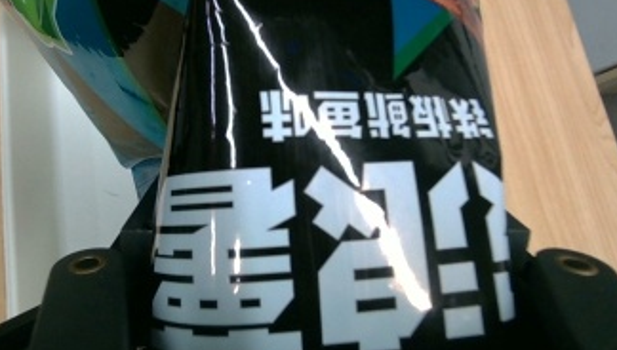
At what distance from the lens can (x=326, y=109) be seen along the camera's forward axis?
6.2 centimetres

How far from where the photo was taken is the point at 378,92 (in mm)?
65

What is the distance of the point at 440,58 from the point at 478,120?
0.040ft

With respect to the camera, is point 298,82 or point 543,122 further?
point 543,122

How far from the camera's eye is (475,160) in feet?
0.227

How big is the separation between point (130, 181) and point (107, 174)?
0.013 m

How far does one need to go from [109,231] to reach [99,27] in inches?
6.80

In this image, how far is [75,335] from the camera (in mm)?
54

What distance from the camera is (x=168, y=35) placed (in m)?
0.068

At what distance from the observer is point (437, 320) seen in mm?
63

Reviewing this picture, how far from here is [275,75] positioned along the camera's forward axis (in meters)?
0.060

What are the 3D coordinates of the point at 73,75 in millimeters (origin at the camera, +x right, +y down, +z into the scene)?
(-53, -23, 88)

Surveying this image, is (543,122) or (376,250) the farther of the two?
(543,122)

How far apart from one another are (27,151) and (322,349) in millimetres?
197

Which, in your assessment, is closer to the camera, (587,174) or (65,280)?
(65,280)

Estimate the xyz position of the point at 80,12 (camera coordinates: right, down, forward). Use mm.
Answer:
(-41, -29, 69)

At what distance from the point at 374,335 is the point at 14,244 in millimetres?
181

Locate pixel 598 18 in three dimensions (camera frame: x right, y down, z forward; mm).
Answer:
(819, -448, 1236)

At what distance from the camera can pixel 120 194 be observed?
8.76 inches

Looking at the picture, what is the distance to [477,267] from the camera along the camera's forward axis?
6.7cm
